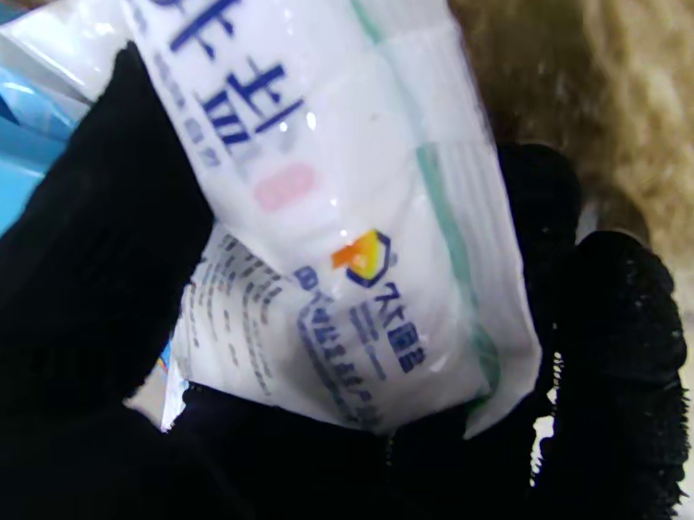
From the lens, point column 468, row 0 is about 0.075 m away.
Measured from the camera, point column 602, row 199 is 0.096 m away.
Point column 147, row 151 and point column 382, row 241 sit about 0.034 m from each other.
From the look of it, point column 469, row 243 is 0.070 m from the camera.
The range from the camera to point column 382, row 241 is 0.069 m.
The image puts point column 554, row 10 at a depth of 0.071 m.
